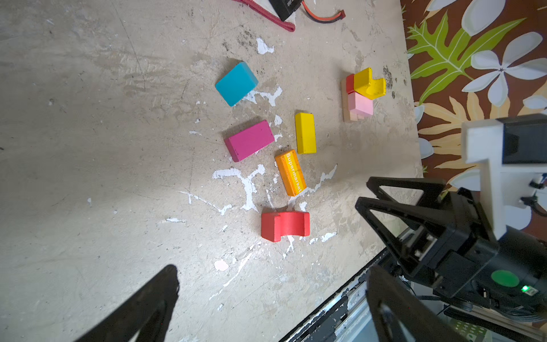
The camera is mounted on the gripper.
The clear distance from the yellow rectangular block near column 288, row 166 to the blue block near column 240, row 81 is 8 cm.
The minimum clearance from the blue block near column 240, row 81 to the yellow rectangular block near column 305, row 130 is 8 cm.
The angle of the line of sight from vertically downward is 35 degrees.
